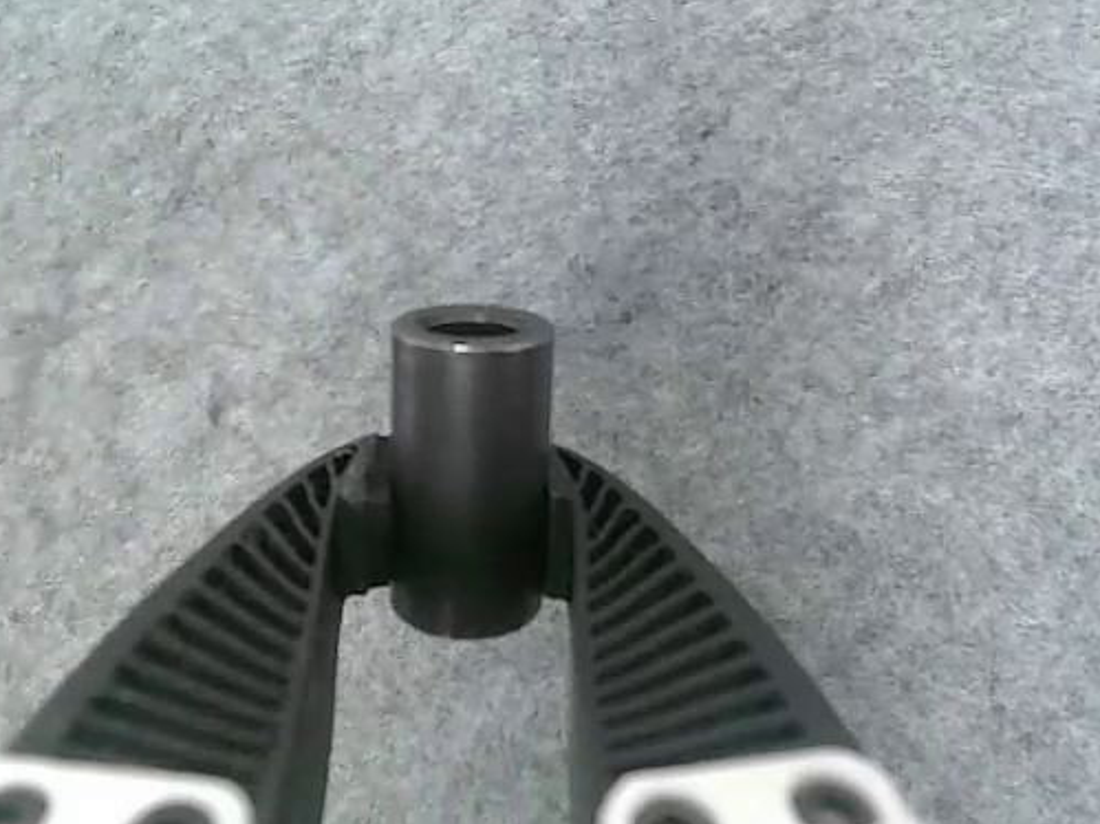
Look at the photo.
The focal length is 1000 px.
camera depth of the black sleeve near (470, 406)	5 inches
